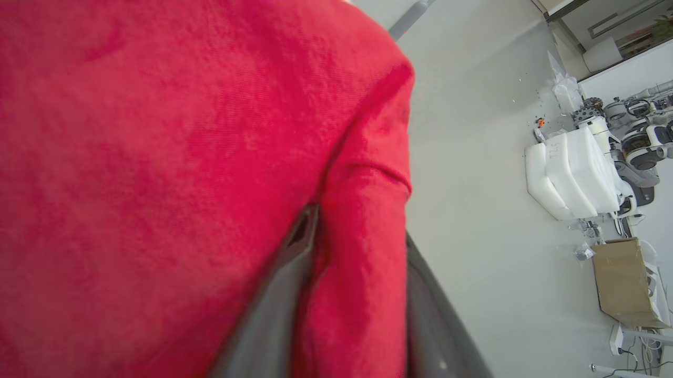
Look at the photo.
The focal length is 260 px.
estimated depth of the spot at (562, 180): 1.24 metres.
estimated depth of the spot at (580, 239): 1.64 metres.
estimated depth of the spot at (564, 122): 2.11 metres.
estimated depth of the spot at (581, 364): 1.24 metres.
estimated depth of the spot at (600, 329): 1.49 metres.
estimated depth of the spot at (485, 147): 1.20 metres.
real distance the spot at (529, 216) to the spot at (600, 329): 0.98 metres.
